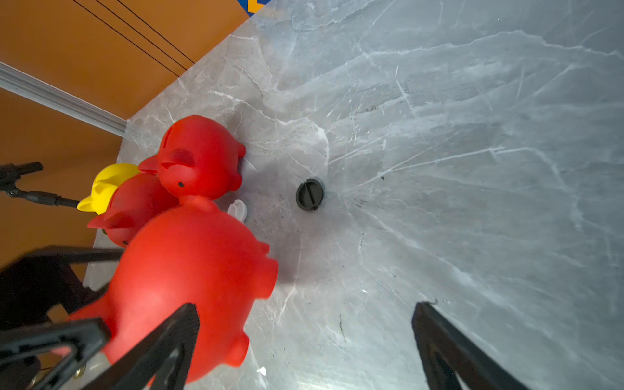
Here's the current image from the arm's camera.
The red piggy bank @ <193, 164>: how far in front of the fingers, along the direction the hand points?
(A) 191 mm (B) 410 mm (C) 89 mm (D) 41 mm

A

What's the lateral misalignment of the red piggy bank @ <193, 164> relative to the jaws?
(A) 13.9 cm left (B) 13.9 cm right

A

